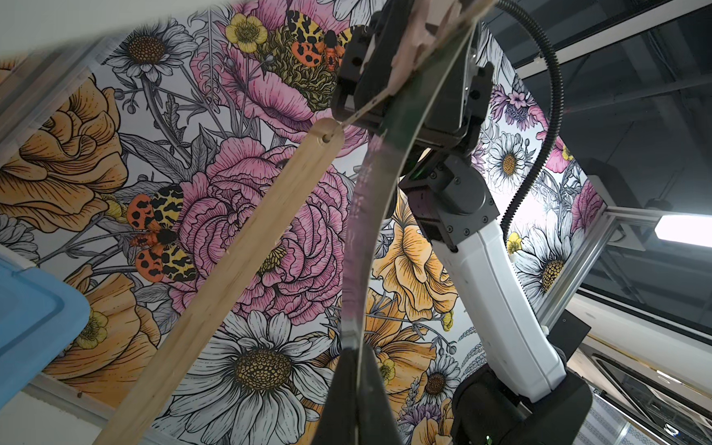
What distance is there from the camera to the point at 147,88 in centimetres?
43.5

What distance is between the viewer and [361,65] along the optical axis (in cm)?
18.9

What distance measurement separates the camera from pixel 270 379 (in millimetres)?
559

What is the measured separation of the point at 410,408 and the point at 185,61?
801 millimetres

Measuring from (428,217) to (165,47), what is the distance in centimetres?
48.4

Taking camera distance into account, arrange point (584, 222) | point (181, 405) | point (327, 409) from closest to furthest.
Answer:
point (327, 409), point (181, 405), point (584, 222)

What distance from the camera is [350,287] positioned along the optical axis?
0.310 feet

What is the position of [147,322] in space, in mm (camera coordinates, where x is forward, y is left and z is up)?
(484, 356, -160)

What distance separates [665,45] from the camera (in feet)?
4.80

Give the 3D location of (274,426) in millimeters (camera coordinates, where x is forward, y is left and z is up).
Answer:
(574, 163, -382)

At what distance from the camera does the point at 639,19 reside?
49.90 inches

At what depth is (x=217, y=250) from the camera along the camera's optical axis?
49.8cm

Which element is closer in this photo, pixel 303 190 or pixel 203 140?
pixel 303 190

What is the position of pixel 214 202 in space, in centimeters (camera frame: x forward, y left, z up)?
(48.6, 24.9, 3.5)

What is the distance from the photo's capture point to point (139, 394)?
21.7 cm

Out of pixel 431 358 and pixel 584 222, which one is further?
pixel 584 222

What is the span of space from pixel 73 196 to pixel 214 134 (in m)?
0.22

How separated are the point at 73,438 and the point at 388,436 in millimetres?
529

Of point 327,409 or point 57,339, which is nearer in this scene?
point 327,409

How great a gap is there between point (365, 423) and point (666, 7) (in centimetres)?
200.9

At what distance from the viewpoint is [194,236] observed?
485 millimetres

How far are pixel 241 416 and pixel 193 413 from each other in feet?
0.28

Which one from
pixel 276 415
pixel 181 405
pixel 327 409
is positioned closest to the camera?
pixel 327 409
